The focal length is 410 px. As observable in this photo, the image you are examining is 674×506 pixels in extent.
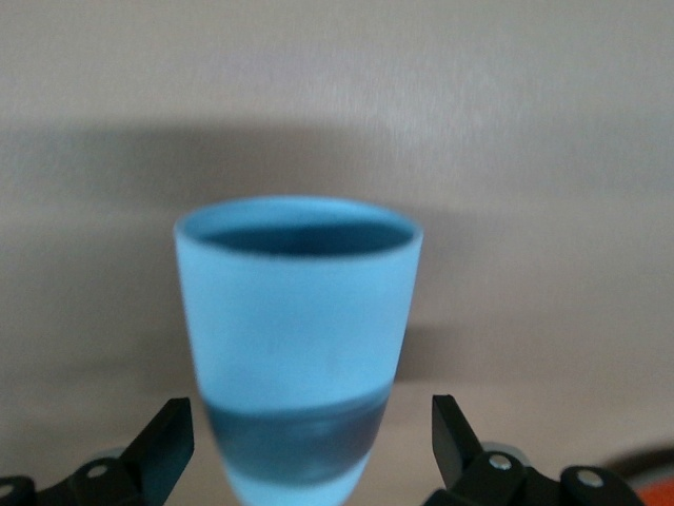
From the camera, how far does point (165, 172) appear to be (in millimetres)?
155

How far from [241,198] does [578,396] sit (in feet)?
0.59

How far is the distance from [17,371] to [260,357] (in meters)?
0.14

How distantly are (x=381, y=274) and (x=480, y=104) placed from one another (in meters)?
0.09

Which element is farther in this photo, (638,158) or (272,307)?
(638,158)

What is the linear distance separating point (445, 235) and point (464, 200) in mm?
16

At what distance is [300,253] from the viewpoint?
0.491 feet

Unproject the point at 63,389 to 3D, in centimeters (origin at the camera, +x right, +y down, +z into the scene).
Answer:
(-12.0, 5.9, 17.5)

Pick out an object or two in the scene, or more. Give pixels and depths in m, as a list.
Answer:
- cup (299, 315): 0.103 m

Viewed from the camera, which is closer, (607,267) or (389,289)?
(389,289)

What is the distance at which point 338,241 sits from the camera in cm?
15.1

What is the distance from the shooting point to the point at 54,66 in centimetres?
14.3

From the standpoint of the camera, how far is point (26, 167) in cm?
15.1

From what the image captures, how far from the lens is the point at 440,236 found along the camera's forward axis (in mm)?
168

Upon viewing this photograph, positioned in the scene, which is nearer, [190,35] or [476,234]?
[190,35]

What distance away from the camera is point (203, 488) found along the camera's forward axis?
0.634 feet

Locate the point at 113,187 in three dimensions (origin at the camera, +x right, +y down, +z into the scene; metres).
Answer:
(-0.087, -0.026, 0.155)

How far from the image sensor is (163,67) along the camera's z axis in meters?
0.14
